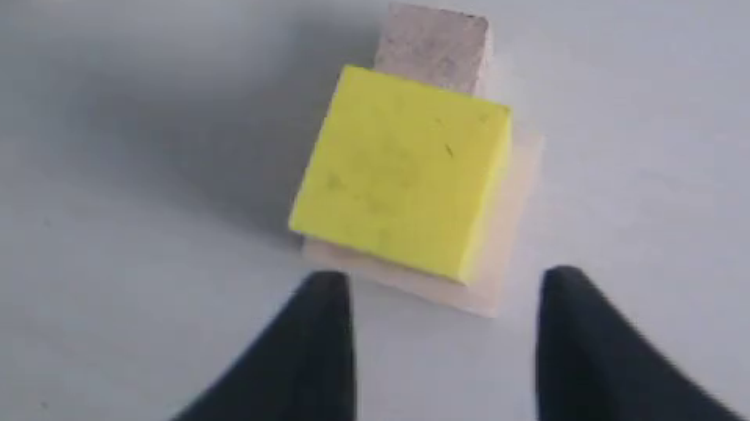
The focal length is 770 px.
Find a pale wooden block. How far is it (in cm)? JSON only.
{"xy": [436, 47], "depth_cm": 36.0}
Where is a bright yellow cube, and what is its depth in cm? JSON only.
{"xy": [409, 158], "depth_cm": 25.6}
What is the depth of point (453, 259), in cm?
24.8
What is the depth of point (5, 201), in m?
0.419
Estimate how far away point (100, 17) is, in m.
0.442
